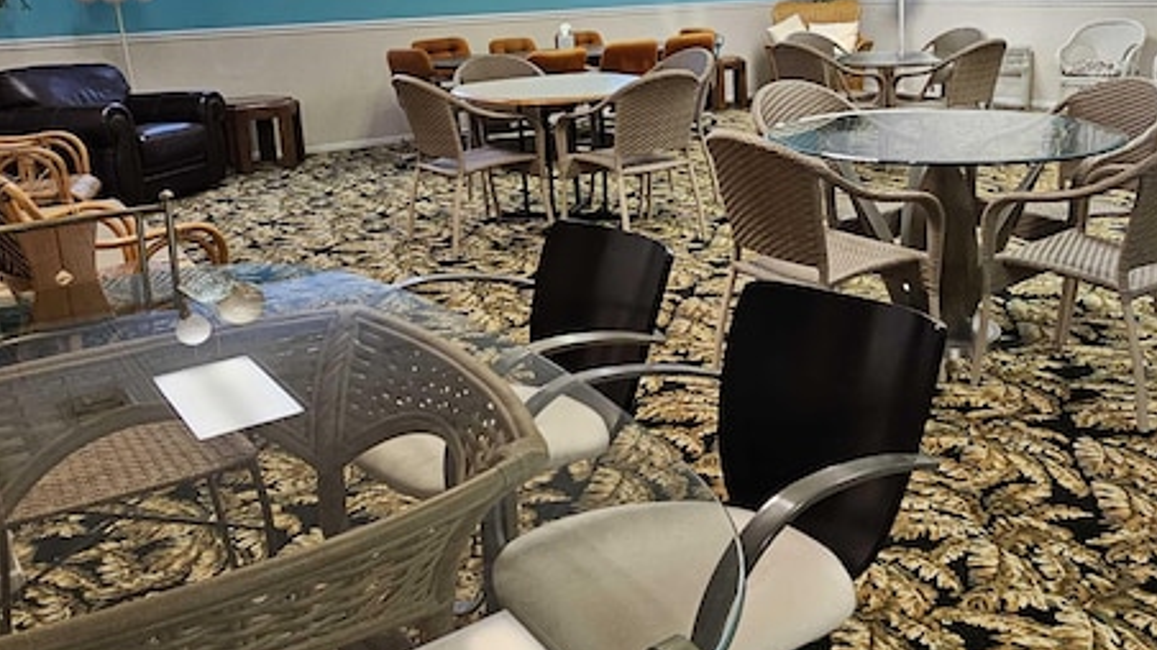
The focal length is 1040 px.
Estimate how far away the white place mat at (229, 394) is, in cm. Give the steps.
Endpoints: (154, 378), (303, 412)
Real span ≈ 26.7 cm
Span in the image = √((303 − 154)² + (412 − 378)²) = 153 px
Distance = focal length × real span / span in the image = 1040 × 26.7 / 153 = 181.5 cm
